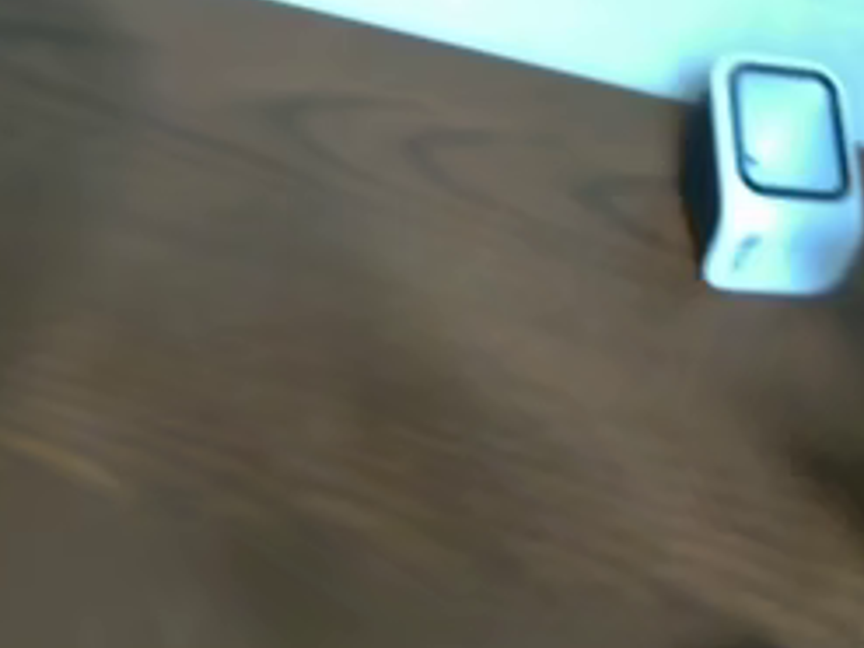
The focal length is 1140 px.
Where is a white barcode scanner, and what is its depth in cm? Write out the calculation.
Position in the image: (771, 155)
Edges: (773, 57), (773, 292)
Size in the image = 292 − 57 = 235 px
Real size ≈ 13.8 cm
Distance = focal length × real size ÷ size in the image = 1140 × 13.8 ÷ 235 = 66.9 cm
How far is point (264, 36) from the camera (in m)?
0.727
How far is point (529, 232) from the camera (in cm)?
66.7
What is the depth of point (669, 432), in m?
0.597
